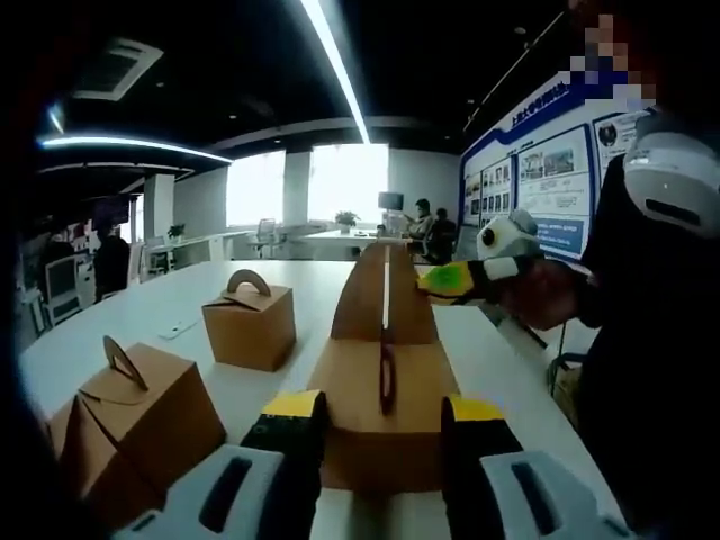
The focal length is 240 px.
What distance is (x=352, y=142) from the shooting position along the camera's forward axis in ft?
13.182

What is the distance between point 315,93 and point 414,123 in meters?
1.680

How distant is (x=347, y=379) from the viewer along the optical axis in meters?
0.127

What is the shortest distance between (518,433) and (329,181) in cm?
481.8

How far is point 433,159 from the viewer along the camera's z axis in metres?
4.091

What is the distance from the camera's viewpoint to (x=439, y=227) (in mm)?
3687

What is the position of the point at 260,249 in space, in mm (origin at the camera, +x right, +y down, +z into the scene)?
(-2379, -809, 4355)

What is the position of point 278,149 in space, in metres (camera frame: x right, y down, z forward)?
(-2.074, -2.918, 4.014)

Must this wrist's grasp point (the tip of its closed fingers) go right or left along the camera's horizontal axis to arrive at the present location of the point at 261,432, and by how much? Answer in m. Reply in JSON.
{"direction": "left", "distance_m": 0.043}

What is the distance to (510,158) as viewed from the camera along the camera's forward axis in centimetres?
202.7

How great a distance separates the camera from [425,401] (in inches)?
4.47

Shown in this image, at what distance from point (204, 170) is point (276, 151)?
196.8 cm

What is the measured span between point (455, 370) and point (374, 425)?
0.215 metres

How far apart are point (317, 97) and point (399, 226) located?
2.236 m

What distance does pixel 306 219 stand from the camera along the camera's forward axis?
4486mm

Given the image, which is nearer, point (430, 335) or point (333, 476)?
point (333, 476)

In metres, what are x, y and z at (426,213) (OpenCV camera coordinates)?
(0.803, -1.244, 3.710)

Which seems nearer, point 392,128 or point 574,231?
point 574,231

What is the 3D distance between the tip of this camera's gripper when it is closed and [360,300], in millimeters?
68

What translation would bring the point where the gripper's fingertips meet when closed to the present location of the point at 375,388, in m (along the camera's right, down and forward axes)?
(0.001, 0.003, -0.004)

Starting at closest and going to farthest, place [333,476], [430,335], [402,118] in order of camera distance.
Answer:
[333,476] < [430,335] < [402,118]

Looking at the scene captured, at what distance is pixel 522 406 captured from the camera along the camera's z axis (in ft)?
0.676

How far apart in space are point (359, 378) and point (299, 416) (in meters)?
0.048

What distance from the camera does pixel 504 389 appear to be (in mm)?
238

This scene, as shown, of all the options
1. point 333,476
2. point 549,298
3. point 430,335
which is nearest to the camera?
point 333,476

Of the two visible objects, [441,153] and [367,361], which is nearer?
[367,361]

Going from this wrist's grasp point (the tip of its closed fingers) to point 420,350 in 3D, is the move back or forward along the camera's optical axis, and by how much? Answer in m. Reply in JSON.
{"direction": "forward", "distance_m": 0.033}
